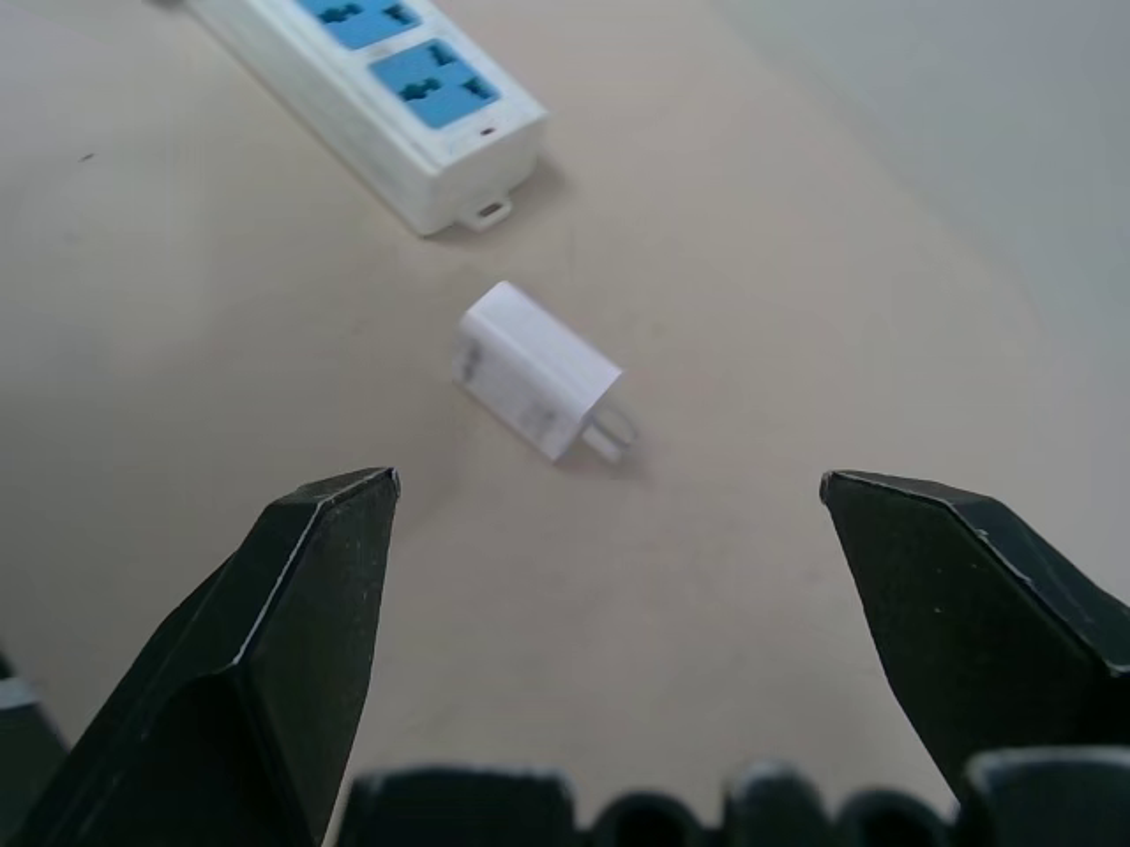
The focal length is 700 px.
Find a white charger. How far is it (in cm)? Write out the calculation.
Location: (523, 362)
Edge pixels: (510, 426), (581, 338)
Size in pixels = √((581 − 510)² + (426 − 338)²) = 113 px
True size ≈ 3.6 cm
Depth = focal length × true size / size in pixels = 700 × 3.6 / 113 = 22.3 cm
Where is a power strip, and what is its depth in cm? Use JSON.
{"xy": [433, 124], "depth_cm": 23.1}
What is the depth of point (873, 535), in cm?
8.9
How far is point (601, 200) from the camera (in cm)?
28.6
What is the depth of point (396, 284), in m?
0.235
